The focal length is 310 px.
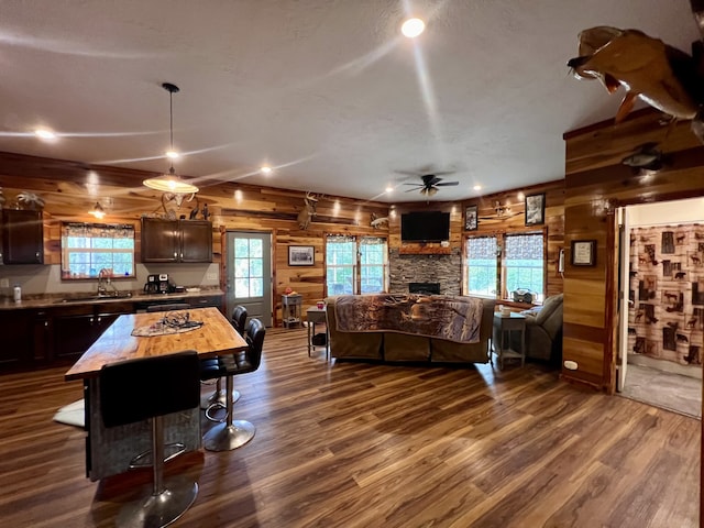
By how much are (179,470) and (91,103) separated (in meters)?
3.25

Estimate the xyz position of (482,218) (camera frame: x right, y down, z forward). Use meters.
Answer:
(2.93, -1.02, 6.91)

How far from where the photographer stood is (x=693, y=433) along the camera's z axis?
253cm

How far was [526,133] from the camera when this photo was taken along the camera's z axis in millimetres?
3574

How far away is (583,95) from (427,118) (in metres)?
1.34

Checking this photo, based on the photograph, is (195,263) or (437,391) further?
(195,263)

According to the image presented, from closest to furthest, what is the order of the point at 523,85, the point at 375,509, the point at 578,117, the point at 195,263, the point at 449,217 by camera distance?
1. the point at 375,509
2. the point at 523,85
3. the point at 578,117
4. the point at 195,263
5. the point at 449,217

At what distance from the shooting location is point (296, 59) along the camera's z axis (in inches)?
87.7

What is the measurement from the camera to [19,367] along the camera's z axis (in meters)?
3.84

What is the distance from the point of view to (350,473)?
212 cm

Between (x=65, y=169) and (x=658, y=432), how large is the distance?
24.7ft

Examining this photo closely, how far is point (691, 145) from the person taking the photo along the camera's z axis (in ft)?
8.86

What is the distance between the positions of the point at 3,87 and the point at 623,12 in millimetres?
4549

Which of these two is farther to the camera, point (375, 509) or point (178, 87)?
point (178, 87)

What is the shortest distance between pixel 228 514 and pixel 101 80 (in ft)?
10.7

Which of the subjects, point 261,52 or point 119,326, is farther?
point 119,326

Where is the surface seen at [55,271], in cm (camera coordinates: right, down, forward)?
(-432, 10, 449)

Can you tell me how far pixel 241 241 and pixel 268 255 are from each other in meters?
0.61

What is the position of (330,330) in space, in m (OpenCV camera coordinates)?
(-0.30, 0.92, 4.25)

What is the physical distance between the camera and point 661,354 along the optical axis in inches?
157

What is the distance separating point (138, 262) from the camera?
16.4 feet

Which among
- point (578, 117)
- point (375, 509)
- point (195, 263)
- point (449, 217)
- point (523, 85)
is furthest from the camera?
point (449, 217)

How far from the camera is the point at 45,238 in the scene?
4398 millimetres
